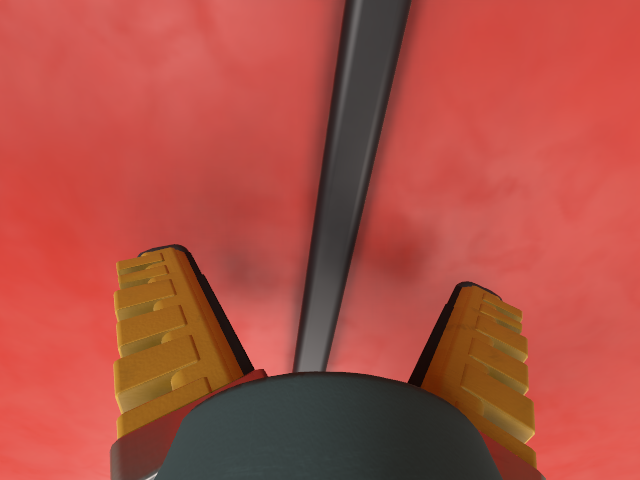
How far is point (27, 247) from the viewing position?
133 millimetres

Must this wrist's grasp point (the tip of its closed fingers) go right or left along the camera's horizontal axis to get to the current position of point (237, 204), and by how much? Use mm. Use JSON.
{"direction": "left", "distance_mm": 41}

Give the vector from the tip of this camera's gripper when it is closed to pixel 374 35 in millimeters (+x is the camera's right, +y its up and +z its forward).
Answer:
(17, 91, -32)

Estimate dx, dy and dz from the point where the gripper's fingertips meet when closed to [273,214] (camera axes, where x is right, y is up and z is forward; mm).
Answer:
(-24, 36, 9)

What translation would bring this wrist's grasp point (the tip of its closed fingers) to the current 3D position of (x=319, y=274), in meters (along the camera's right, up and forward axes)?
(-0.001, 0.006, 0.010)

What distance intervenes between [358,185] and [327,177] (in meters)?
0.013

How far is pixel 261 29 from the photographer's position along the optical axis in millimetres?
92

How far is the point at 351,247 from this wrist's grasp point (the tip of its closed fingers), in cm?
2.5

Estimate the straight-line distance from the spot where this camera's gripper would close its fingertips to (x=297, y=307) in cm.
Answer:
4.2

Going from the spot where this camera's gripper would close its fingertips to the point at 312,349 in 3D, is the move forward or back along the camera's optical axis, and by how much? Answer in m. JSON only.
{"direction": "forward", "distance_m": 0.035}

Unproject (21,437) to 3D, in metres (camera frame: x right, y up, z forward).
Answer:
(-0.252, -0.167, 0.215)

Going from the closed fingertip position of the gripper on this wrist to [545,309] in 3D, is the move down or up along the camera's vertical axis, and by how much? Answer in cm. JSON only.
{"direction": "down", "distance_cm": 1.8}

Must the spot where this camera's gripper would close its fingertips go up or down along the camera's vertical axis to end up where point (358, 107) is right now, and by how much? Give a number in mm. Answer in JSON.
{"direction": "up", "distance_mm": 72}

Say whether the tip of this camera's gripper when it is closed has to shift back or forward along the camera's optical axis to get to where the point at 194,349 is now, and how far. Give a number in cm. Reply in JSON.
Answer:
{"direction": "back", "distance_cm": 5.5}

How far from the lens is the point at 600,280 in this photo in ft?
0.469

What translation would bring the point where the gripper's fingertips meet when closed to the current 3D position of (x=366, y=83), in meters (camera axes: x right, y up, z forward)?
(0.015, 0.079, -0.026)

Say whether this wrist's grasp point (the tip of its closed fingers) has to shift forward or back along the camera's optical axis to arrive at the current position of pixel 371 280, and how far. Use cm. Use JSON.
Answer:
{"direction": "forward", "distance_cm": 2.7}

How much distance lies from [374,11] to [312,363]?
168mm

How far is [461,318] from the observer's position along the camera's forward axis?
0.287ft

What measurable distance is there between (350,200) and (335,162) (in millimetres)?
17
